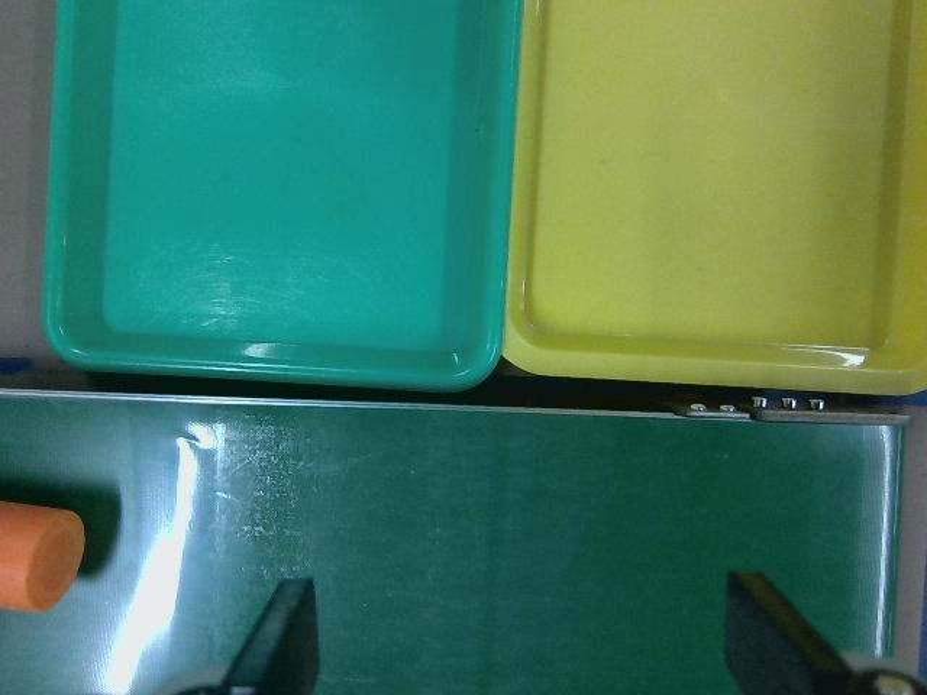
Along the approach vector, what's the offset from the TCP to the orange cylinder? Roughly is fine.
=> 13 cm
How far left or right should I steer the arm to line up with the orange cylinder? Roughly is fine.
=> left by 20 cm
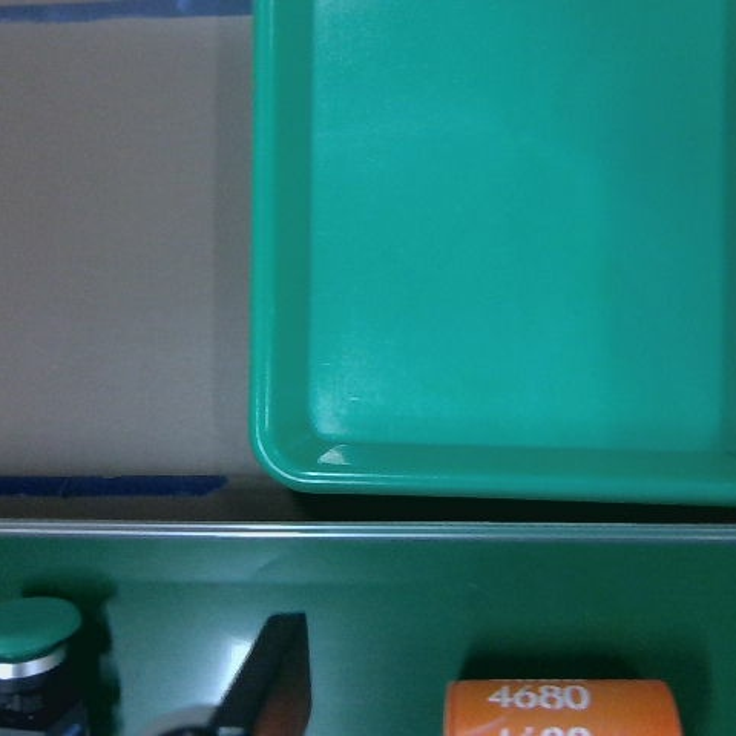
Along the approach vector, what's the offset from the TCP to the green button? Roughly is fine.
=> 11 cm
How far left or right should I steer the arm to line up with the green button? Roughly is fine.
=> left by 19 cm
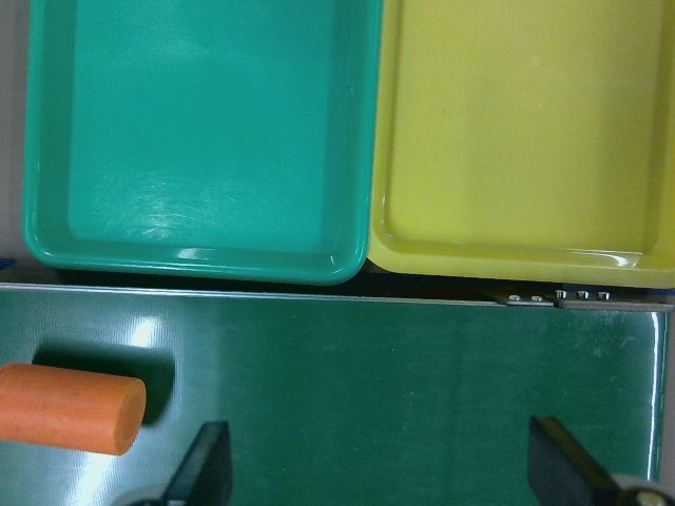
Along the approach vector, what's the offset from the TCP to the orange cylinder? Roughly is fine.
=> 12 cm
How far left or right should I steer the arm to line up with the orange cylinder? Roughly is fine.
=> left by 18 cm
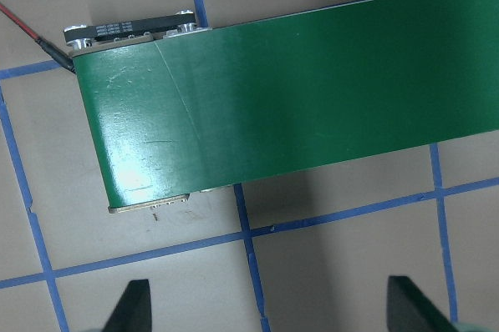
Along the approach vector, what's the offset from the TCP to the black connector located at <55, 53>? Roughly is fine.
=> 27 cm
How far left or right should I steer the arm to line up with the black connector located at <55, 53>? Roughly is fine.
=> left by 21 cm
